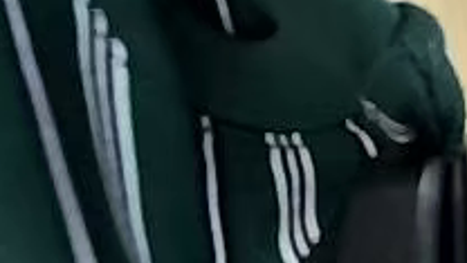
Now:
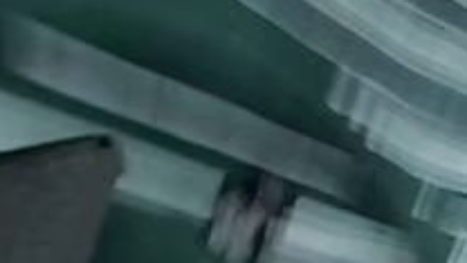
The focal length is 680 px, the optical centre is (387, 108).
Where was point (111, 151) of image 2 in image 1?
on the gripper
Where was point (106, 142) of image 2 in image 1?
on the gripper
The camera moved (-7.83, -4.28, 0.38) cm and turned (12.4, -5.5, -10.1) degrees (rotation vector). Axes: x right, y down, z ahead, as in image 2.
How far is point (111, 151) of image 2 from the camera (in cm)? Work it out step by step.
Match in image 1: it moves with the camera, so can't triangulate
Estimated depth ≈ 9.3 cm
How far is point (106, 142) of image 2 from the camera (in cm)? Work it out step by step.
Match in image 1: it moves with the camera, so can't triangulate
Estimated depth ≈ 9.3 cm
